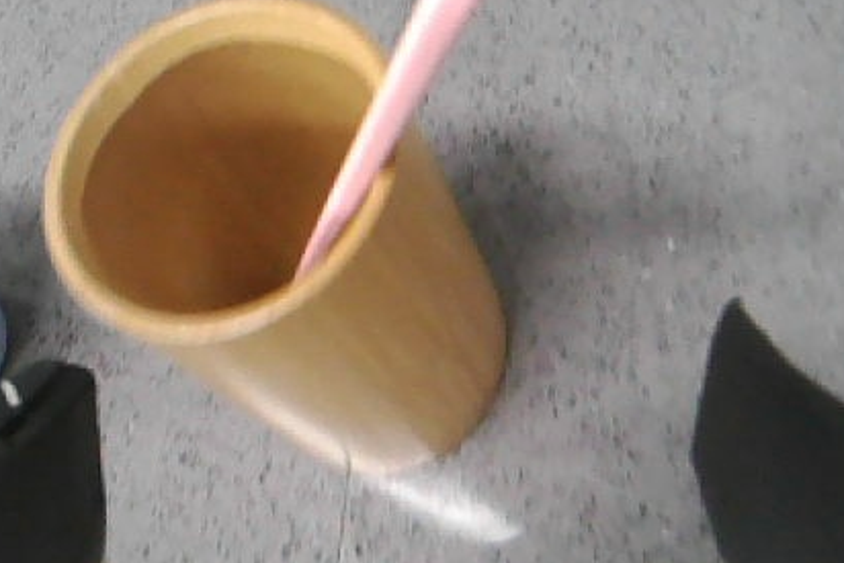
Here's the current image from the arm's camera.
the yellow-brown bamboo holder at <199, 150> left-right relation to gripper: left
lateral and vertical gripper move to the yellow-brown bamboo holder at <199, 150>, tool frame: left 4.9 centimeters, down 2.1 centimeters
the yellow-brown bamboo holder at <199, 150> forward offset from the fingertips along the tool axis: 14.6 centimeters
